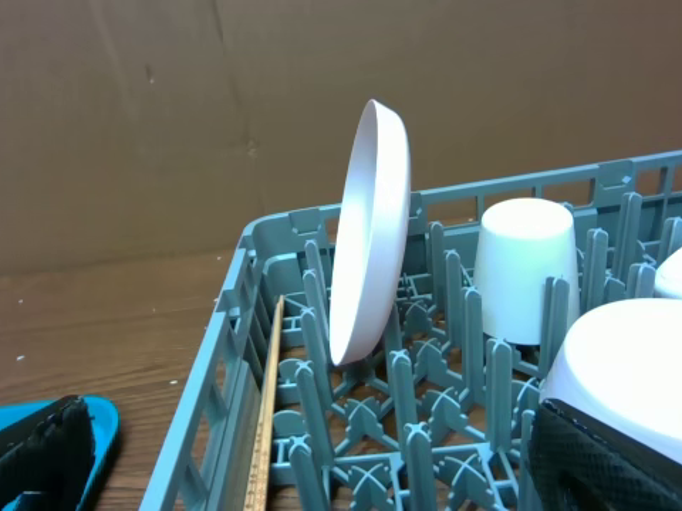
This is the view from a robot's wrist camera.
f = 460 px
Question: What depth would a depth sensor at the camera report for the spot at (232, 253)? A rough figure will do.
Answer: Estimated at 0.64m.

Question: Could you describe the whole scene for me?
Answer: A grey-blue plastic dish rack sits on a brown wood-grain surface in front of a plain brown backdrop. White dishes rest among its upright prongs, and a thin wooden stick lies along its left side. Part of a blue object shows at the left, and dark gripper fingers reach in from the bottom corners.

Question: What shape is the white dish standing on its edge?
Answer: It looks round and shallow with a raised rim, though it appears as a narrow oval from this angle.

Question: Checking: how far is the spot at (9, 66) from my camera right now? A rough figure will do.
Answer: About 0.54m.

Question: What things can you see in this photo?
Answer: I can see a grey-blue dish rack holding white dishes and a thin wooden stick, a blue item at the left, and dark gripper fingers at the bottom edges.

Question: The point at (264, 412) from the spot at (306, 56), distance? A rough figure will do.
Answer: That's roughly 0.41m.

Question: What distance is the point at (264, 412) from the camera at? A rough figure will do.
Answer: Roughly 0.32m from the viewpoint.

